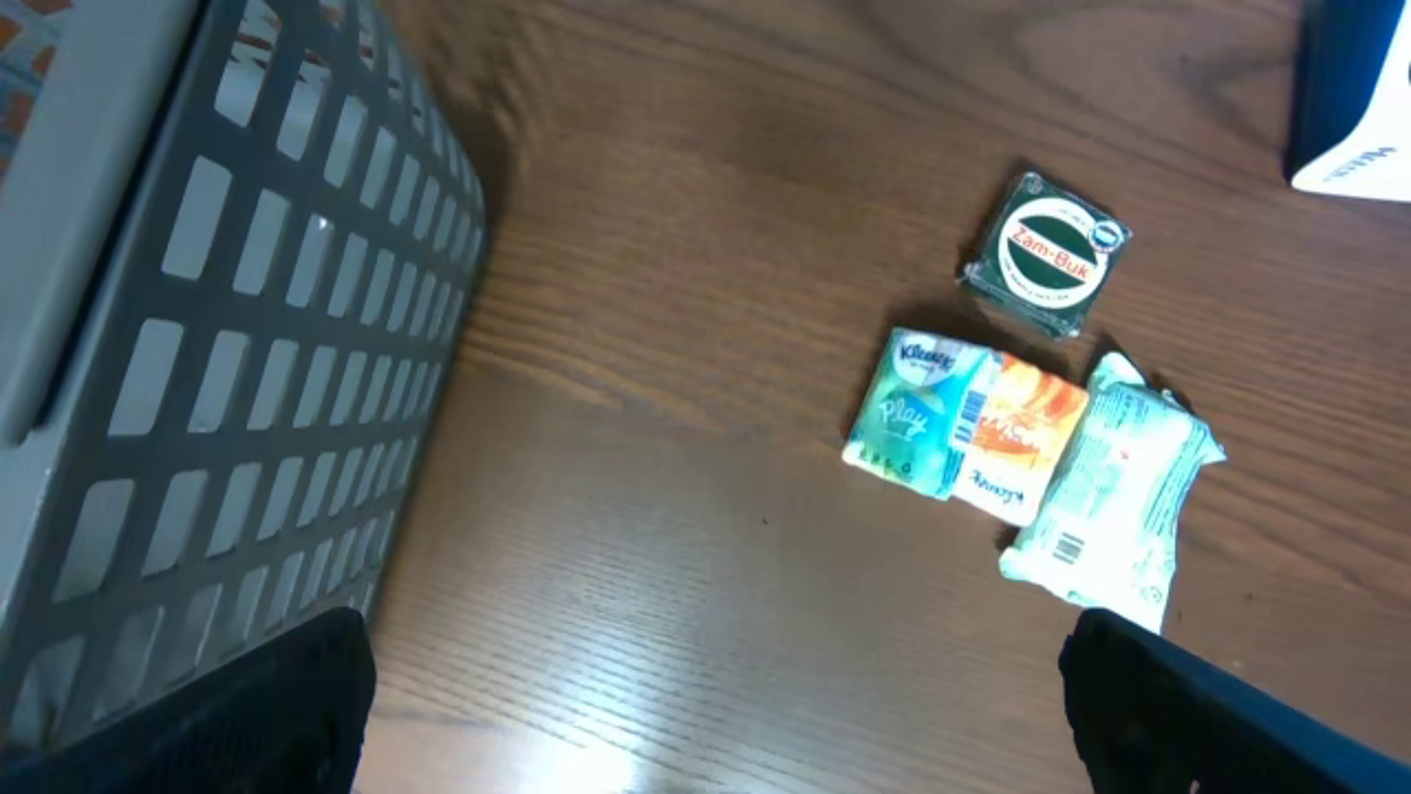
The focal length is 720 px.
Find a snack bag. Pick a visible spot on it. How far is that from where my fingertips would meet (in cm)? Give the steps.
Where the fingertips would meet: at (704, 651), depth ≈ 9.5 cm
Snack bag: at (1037, 404), depth ≈ 35.1 cm
Ahead = object depth − fingertip depth = 35.1 − 9.5 = 25.6 cm
Right of the fingertips ≈ 16.1 cm
Down from the fingertips ≈ -3.1 cm
Distance = √(ahead² + right² + down²) = √(25.6² + 16.1² + (-3.1)²) = 30.4 cm
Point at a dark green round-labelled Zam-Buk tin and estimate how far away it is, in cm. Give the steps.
Location: (1054, 241)
Edge pixels: (1015, 312), (1080, 199)
Apparent size = √((1080 − 1015)² + (312 − 199)²) = 130 px
Actual size ≈ 6.6 cm
Distance from the camera = focal length × actual size ÷ apparent size = 720 × 6.6 ÷ 130 = 36.6 cm
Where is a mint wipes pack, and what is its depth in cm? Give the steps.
Location: (933, 378)
Edge pixels: (893, 482), (950, 341)
Apparent size = √((950 − 893)² + (482 − 341)²) = 152 px
Actual size ≈ 7.3 cm
Distance from the camera = focal length × actual size ÷ apparent size = 720 × 7.3 ÷ 152 = 34.6 cm
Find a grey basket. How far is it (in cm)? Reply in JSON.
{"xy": [208, 470], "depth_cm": 18.5}
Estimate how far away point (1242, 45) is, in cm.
38.5
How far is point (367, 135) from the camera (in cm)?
22.0
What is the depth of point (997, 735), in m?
0.373
